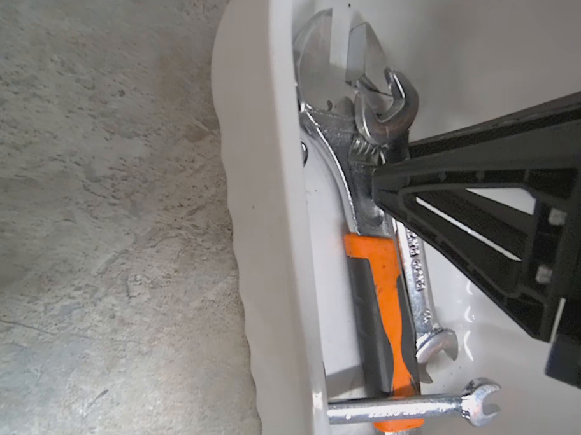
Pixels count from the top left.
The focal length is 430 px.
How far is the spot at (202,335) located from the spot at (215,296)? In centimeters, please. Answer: ~1.4 centimeters
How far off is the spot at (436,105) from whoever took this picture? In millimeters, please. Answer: Roughly 195 millimeters from the viewpoint.
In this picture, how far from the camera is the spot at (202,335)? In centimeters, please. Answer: Estimated at 16.0 centimeters.
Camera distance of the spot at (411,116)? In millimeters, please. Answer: Maybe 176 millimeters.
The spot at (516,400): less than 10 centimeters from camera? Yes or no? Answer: no
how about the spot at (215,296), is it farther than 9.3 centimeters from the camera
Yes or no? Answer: yes
